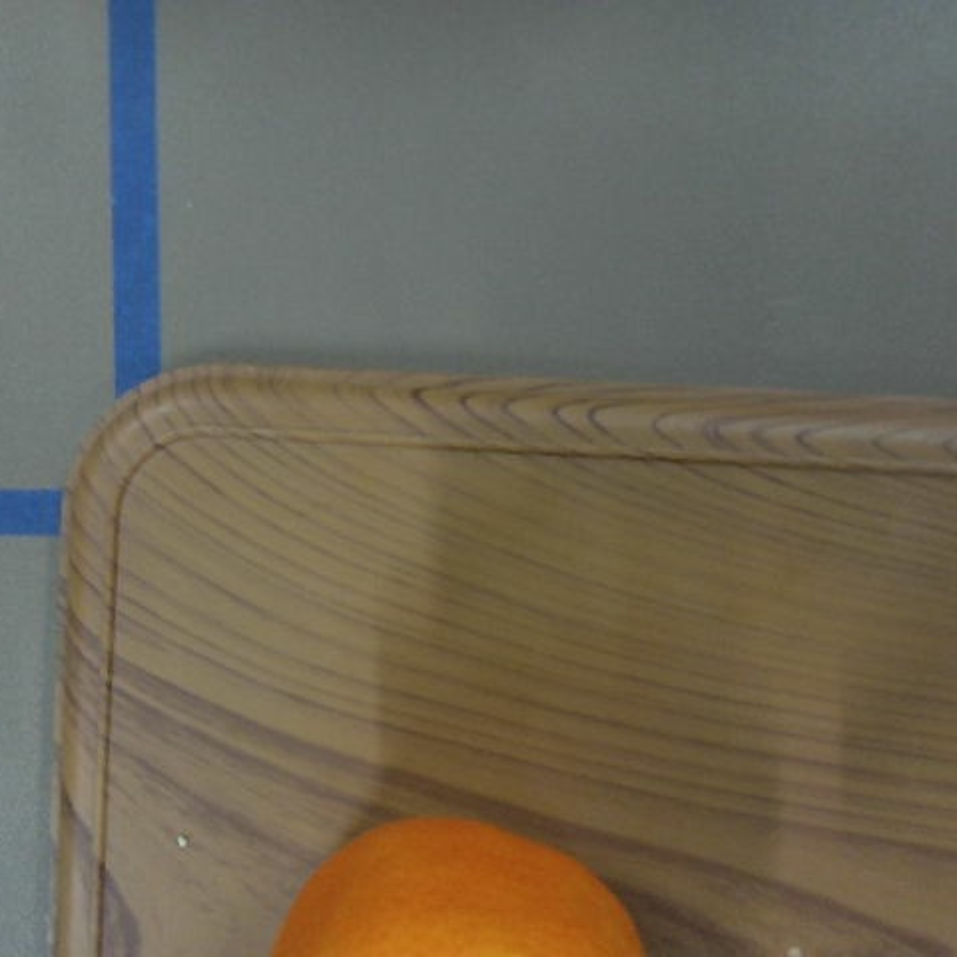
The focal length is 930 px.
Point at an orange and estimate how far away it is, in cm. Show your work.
Location: (421, 886)
Edge pixels: (306, 887), (607, 887)
Size in pixels = 607 - 306 = 301 px
Real size ≈ 5.3 cm
Depth = focal length · real size / size in pixels = 930 · 5.3 / 301 = 16.4 cm
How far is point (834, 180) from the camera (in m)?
0.186
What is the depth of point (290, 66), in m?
0.193
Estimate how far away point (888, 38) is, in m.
0.184
